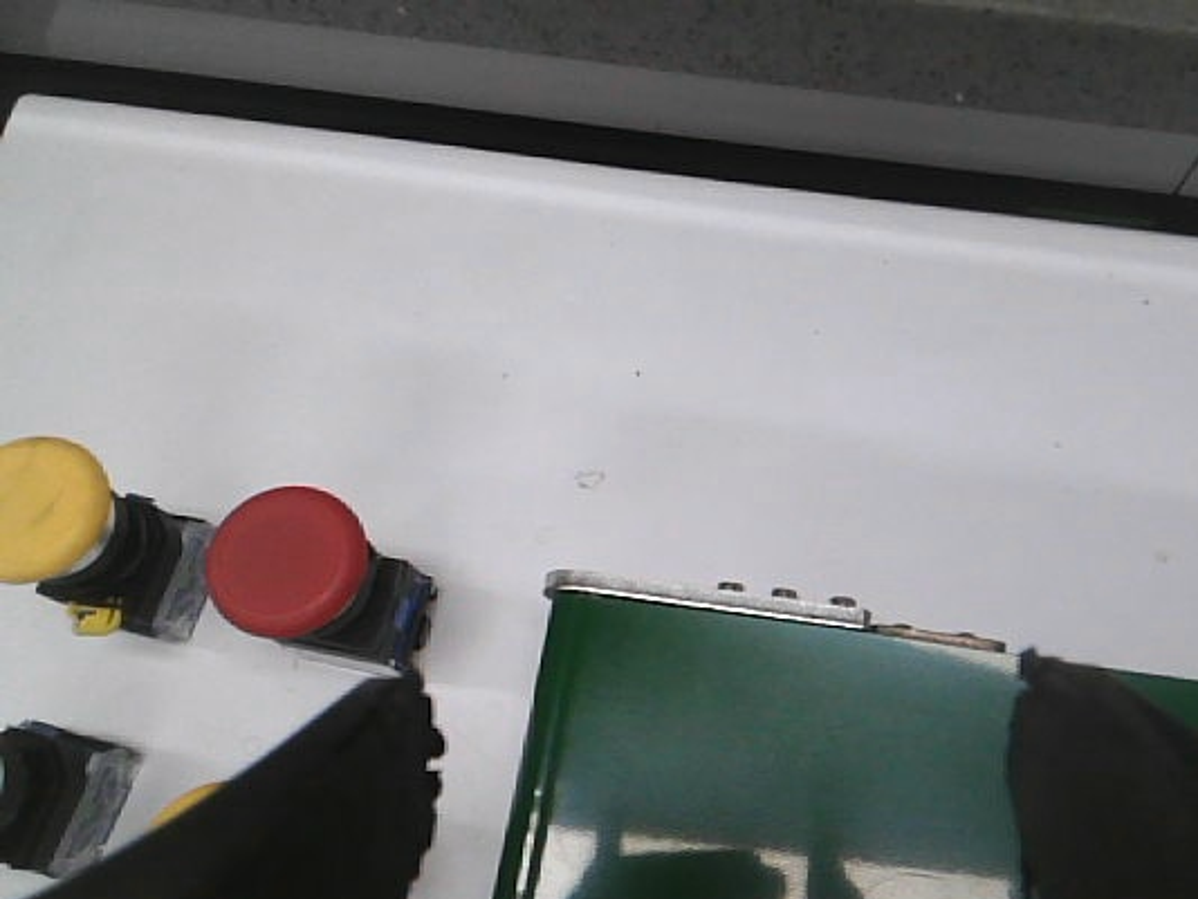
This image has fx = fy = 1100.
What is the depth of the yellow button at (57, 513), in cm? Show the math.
Actual span: about 3.4 cm
Endpoints: (57, 438), (57, 577)
Apparent span = 577 - 438 = 139 px
Distance = focal length * actual span / apparent span = 1100 * 3.4 / 139 = 26.9 cm
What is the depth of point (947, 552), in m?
0.344
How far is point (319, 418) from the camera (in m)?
0.357
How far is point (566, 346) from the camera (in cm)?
36.7
